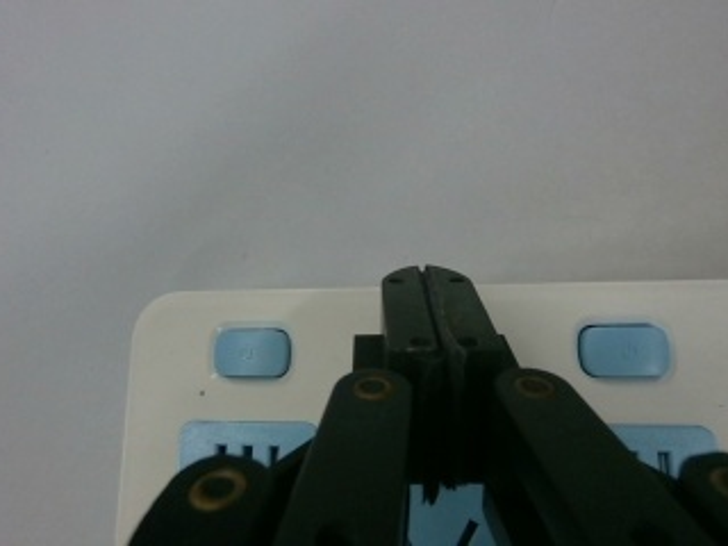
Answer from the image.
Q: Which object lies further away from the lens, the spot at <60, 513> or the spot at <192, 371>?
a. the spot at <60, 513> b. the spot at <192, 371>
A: a
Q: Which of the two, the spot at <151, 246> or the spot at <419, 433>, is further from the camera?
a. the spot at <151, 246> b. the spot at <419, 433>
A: a
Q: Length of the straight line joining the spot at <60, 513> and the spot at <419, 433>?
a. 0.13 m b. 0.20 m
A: a
